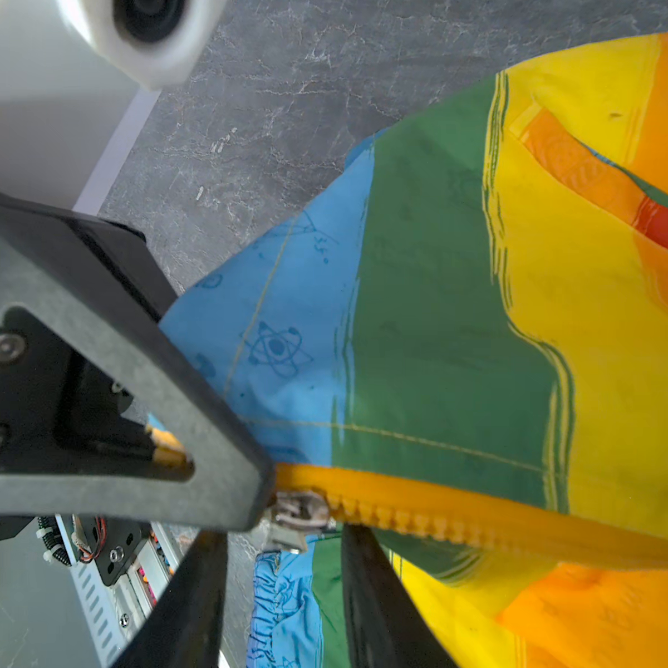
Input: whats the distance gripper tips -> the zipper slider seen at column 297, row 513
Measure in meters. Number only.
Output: 0.020
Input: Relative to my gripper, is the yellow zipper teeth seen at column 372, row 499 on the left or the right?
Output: right
